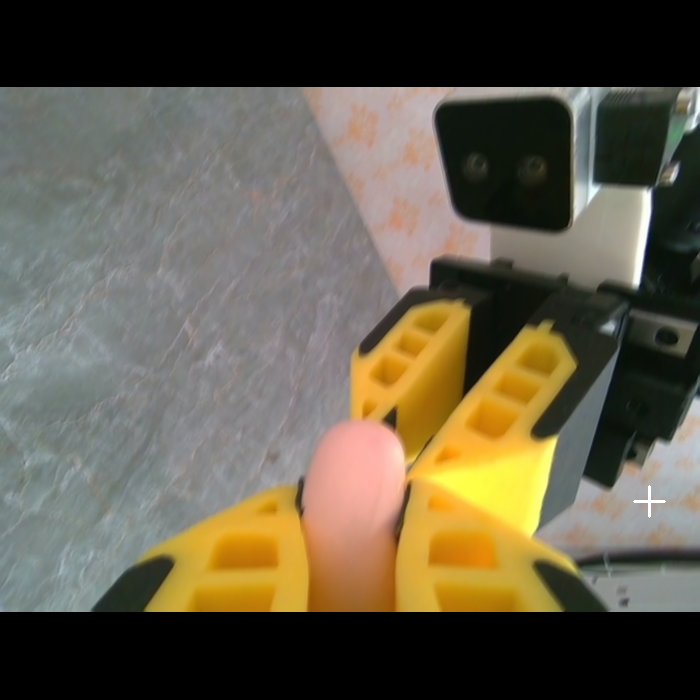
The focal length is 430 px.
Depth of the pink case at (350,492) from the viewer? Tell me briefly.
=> 3.1 in, roughly.
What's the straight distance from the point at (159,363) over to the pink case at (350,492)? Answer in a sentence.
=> I get 10.5 in.
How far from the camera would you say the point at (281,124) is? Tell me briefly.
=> Looks like 20.1 in.
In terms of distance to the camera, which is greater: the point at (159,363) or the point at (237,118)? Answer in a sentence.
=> The point at (237,118) is the more distant one.
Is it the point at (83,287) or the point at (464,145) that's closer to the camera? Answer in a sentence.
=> The point at (464,145) is the nearer one.
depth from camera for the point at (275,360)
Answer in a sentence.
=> The camera is 15.8 in from the point at (275,360).
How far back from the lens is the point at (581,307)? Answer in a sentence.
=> The depth is 5.0 in.
